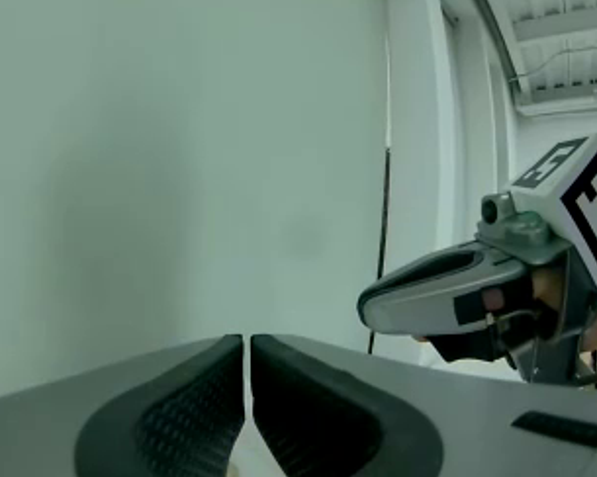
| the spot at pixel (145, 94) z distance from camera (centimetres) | 42.7 |
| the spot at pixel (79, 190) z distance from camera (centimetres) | 37.5 |
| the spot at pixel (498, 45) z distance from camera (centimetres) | 232.5 |
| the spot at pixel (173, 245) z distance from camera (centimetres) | 51.1 |
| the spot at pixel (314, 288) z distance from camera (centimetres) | 83.6 |
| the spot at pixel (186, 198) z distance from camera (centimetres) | 51.9 |
